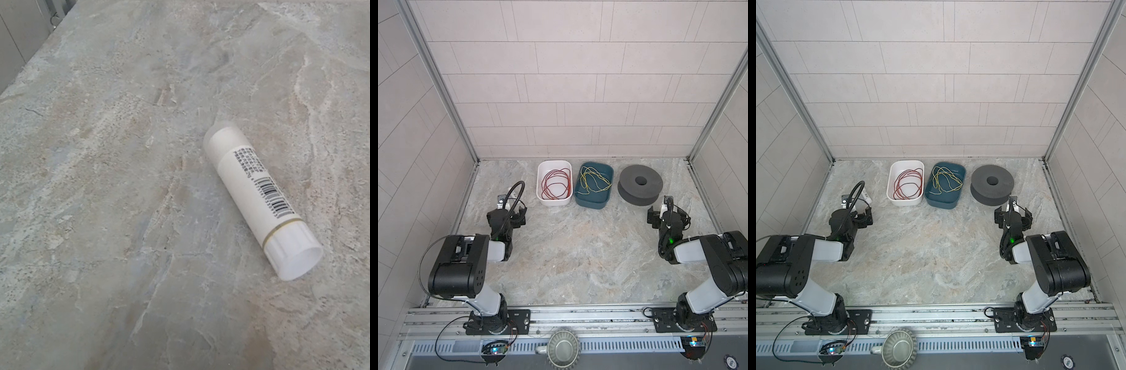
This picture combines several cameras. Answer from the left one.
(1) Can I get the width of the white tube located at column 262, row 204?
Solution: 2.3 centimeters.
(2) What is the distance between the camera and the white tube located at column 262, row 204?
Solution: 18.5 centimeters.
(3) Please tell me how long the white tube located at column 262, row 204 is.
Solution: 9.8 centimeters.
